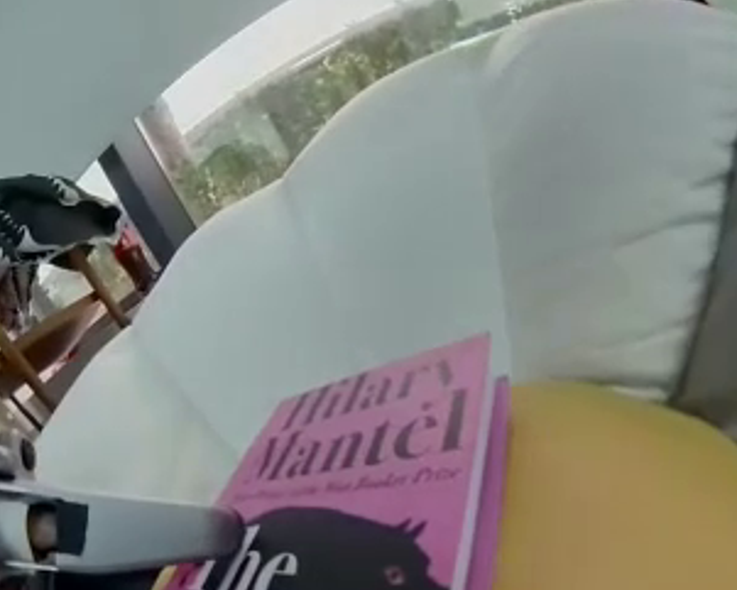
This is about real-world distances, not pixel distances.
The straight-line distance between pixel (231, 292) and pixel (439, 216) is 225 mm.
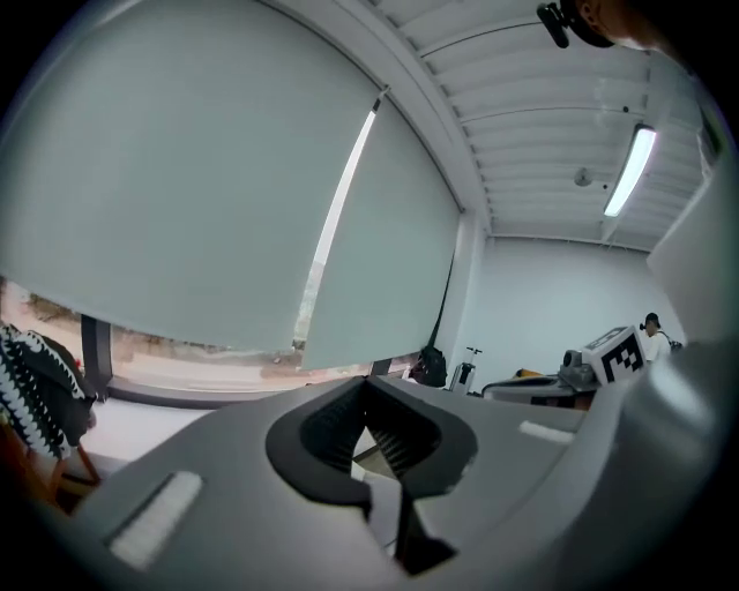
The straight-line distance between pixel (475, 261) and pixel (475, 260) is 18 mm.
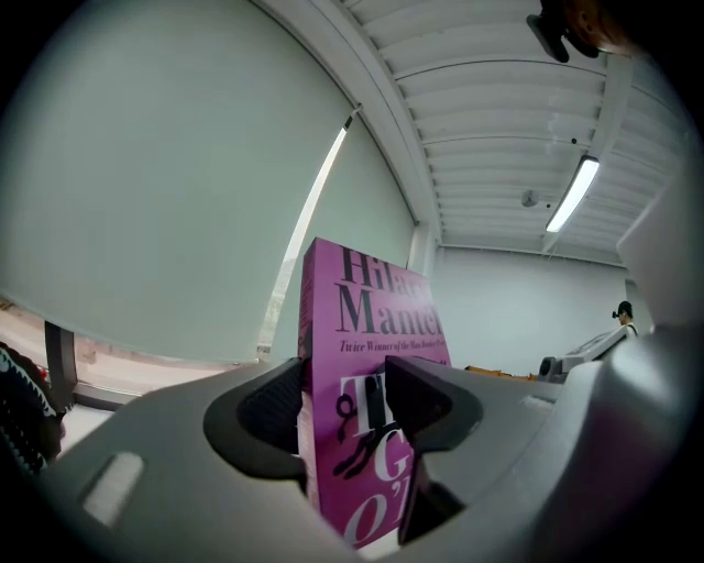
The straight-line distance between pixel (468, 207) and pixel (276, 268) is 2706 mm.
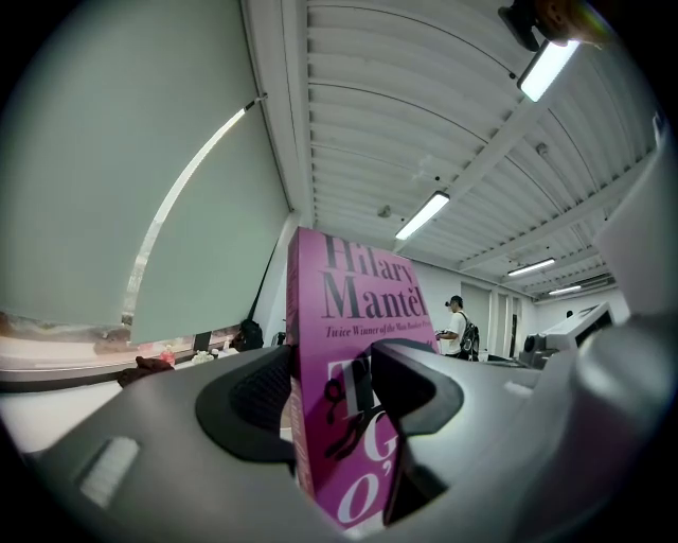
The straight-line distance between pixel (404, 293) and pixel (406, 192) is 2431 mm.
